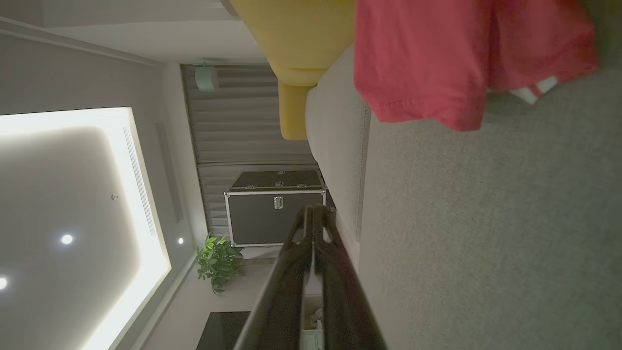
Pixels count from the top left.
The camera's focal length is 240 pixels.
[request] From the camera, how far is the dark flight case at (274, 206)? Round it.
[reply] 2.8 m
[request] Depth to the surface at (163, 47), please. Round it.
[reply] 2.3 m
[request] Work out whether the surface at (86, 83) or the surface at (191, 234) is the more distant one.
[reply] the surface at (191, 234)
